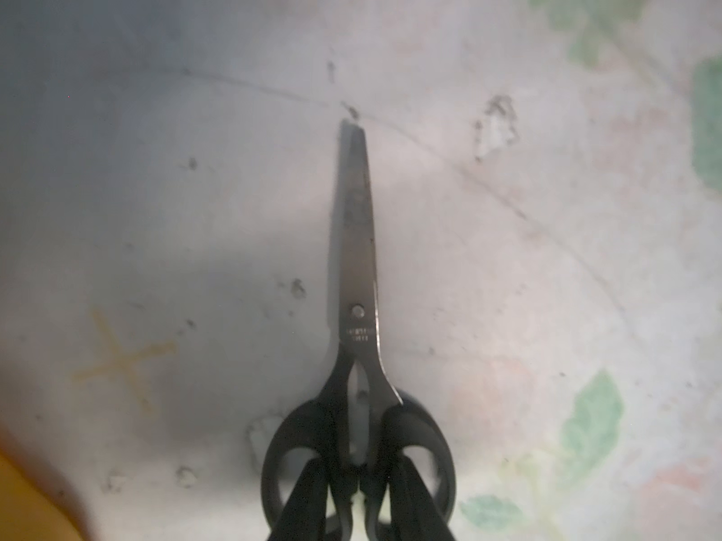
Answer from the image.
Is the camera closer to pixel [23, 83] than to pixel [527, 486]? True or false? True.
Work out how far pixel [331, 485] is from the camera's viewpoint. 8.0 centimetres.
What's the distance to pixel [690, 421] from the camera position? 8.9 centimetres.
